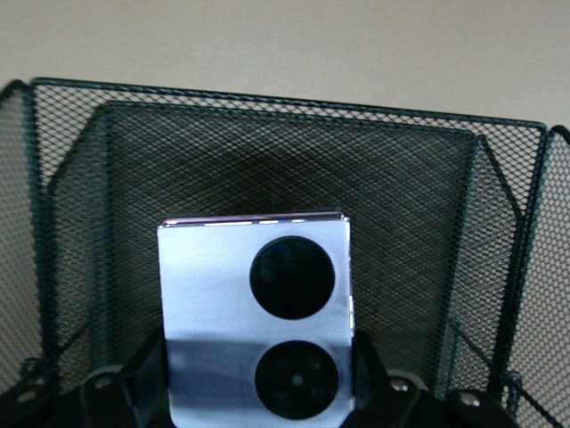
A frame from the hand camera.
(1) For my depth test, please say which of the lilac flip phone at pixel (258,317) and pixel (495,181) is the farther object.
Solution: Pixel (495,181).
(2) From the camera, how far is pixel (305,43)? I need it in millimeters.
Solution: 222 millimeters.
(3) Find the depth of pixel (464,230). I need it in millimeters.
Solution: 240 millimeters.
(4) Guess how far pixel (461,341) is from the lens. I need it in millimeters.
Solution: 237 millimeters.
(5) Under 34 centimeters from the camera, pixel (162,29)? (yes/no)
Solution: Yes.
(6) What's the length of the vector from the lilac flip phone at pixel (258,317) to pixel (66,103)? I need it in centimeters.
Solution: 15.4 centimeters.
